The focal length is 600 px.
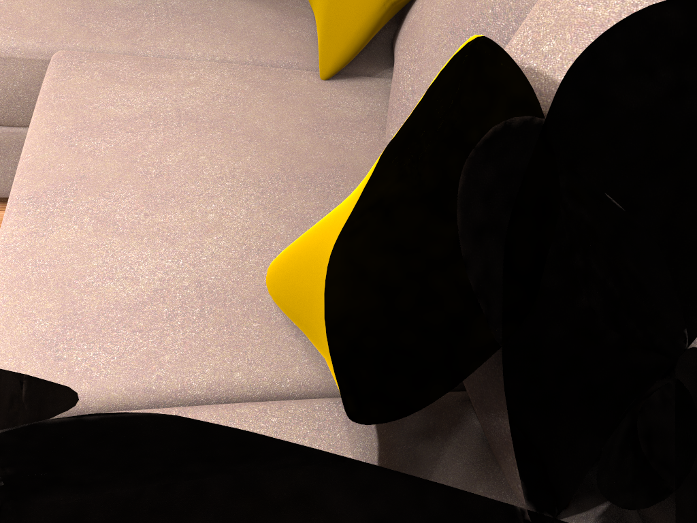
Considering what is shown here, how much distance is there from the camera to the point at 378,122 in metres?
1.50

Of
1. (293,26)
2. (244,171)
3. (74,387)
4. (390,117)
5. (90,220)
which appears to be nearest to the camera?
(74,387)

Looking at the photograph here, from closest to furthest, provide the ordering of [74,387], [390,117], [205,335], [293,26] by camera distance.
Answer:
[74,387], [205,335], [390,117], [293,26]

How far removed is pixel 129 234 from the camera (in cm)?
106

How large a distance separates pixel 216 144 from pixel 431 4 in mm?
598

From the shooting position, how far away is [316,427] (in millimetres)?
894

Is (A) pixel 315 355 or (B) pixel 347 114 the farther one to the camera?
(B) pixel 347 114

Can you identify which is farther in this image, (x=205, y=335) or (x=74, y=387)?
(x=205, y=335)

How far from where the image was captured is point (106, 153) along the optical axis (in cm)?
120

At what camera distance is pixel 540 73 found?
900mm

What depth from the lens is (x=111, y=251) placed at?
1031 millimetres

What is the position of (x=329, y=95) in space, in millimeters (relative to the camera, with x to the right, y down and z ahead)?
(-49, -422, 1535)

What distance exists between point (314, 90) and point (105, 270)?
77cm

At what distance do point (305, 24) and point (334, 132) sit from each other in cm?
53

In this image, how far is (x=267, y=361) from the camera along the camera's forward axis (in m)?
0.95

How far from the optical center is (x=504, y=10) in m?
1.26

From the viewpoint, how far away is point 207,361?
93 cm

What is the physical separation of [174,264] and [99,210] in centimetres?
19

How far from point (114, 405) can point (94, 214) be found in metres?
0.37

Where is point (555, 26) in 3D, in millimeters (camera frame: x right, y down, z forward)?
(315, -359, 921)

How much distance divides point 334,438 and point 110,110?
2.86 feet

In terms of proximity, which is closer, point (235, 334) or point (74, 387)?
point (74, 387)

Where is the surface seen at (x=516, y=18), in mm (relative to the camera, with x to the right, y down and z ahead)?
(347, -501, 1243)
